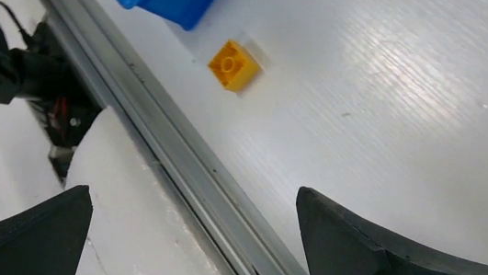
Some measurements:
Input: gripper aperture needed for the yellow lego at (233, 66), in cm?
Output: roughly 3.7 centimeters
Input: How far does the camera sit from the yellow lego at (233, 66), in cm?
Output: Depth: 30.8 centimeters.
